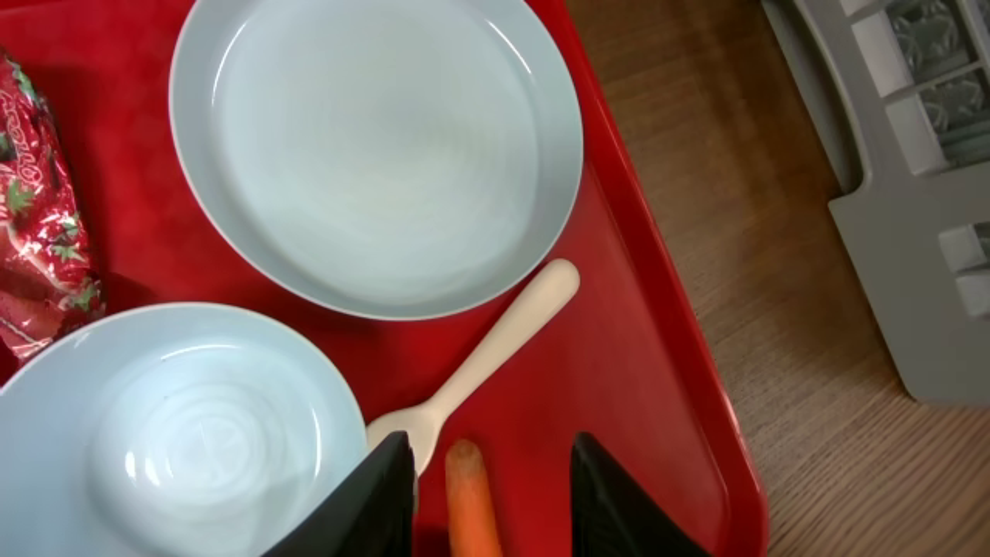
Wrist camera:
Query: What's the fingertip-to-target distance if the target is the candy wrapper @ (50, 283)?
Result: That's about 18.9 cm.
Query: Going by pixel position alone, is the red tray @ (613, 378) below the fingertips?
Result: No.
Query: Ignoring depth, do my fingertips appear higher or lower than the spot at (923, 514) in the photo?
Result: In the photo, the fingertips appear higher than the spot at (923, 514).
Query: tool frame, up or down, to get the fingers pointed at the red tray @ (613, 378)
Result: Shift down.
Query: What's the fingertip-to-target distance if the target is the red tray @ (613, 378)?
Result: That's about 19.4 cm.
